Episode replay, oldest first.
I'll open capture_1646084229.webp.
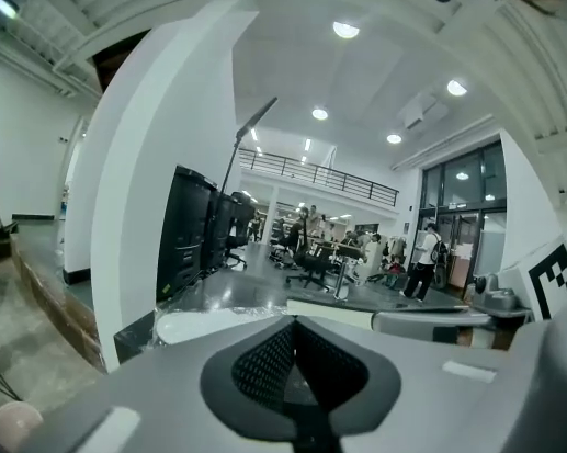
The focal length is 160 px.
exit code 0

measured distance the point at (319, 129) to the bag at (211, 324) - 7.0 m
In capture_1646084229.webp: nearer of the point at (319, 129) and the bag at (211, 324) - the bag at (211, 324)
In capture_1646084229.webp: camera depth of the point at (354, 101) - 4.3 m
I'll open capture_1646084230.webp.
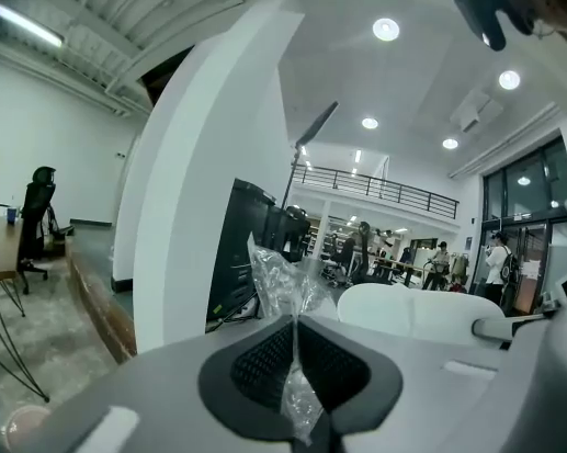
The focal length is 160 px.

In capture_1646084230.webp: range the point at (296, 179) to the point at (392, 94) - 4.4 m
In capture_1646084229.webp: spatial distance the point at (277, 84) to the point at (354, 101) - 2.5 m
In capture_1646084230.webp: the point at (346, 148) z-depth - 5.8 m
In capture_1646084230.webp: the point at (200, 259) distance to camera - 0.6 m
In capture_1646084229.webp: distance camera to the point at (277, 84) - 4.5 m
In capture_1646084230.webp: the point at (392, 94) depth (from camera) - 3.4 m
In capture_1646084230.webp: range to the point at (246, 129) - 0.6 m
